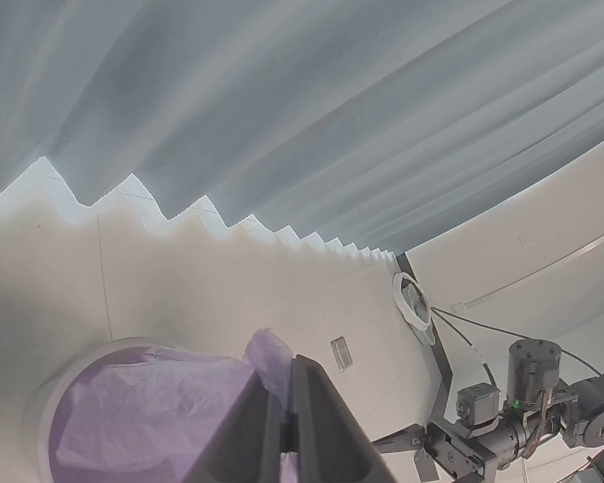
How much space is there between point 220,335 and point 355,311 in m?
0.789

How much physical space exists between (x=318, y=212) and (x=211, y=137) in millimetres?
546

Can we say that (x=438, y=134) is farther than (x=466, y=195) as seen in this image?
No

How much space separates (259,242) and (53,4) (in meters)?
0.832

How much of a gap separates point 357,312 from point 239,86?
3.703 ft

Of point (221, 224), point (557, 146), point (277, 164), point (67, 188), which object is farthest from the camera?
point (557, 146)

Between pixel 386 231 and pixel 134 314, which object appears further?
pixel 386 231

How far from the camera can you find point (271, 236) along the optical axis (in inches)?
40.99

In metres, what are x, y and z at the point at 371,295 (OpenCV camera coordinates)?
(0.367, 0.289, 1.596)

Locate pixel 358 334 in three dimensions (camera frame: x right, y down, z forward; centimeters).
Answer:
(24.3, 39.7, 128.3)

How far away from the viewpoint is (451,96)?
1.832ft

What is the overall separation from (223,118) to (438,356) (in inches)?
92.14

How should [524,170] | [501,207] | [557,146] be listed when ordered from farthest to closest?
[501,207] → [524,170] → [557,146]

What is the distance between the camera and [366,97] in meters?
0.585

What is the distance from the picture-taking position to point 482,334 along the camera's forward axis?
2.069 metres

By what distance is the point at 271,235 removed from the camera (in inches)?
40.96

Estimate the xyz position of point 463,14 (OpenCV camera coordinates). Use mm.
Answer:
(249, -331, 351)

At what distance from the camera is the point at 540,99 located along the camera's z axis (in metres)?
0.721

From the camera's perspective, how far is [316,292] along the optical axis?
1.127m

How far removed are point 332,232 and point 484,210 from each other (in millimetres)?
1326

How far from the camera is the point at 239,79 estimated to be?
454 mm

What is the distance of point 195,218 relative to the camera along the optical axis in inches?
30.33

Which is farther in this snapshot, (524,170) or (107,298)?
(524,170)
